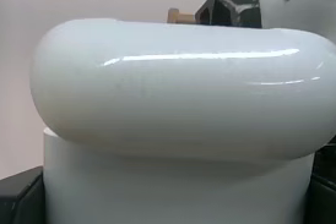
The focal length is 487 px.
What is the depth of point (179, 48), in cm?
7.3
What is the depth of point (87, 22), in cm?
7.8
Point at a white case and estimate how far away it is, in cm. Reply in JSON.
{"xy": [186, 149], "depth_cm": 7.7}
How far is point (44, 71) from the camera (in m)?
0.075
